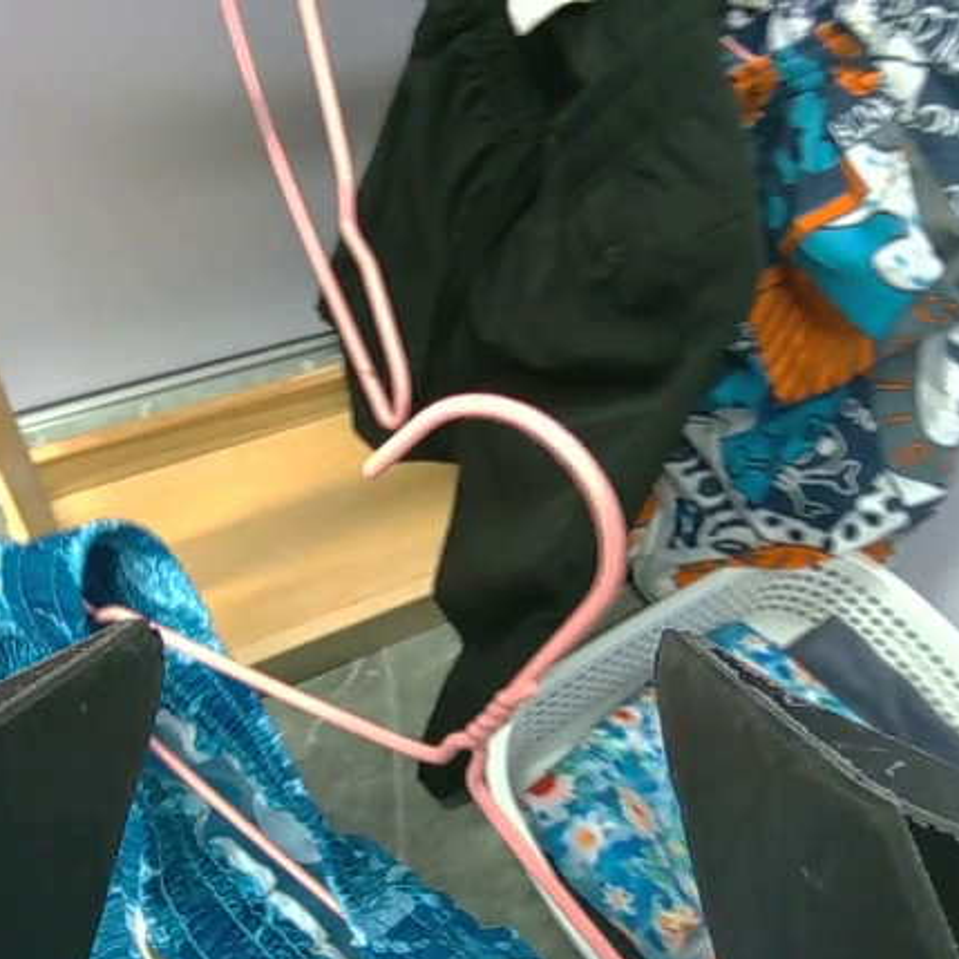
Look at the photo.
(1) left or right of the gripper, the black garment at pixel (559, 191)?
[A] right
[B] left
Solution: A
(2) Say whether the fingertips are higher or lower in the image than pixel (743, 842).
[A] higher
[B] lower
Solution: A
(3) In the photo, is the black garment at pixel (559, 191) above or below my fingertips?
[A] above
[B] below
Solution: A
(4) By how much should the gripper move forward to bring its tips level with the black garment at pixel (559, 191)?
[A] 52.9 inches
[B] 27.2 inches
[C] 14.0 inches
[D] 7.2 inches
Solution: C
